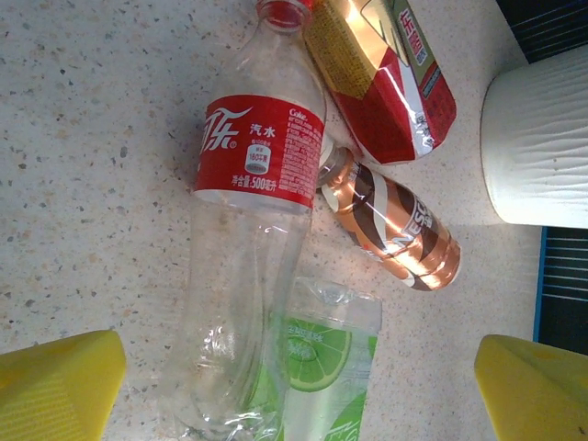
<question>how much further back is the spot at pixel x=226, y=55 compared to the spot at pixel x=3, y=199
Use centimeters. Just the number.</question>
<answer>6.9</answer>
<question>Report the depth value at the spot at pixel x=12, y=108. Use centimeters. Just the number.</question>
<answer>14.4</answer>
<question>Is the spot at pixel x=65, y=237 in excess of 8 centimetres from the lens?</question>
<answer>yes</answer>
<question>Note to self: check how much farther the spot at pixel x=185, y=222 is from the camera than the spot at pixel x=19, y=49. Use centimeters. Just the number.</question>
<answer>4.8</answer>
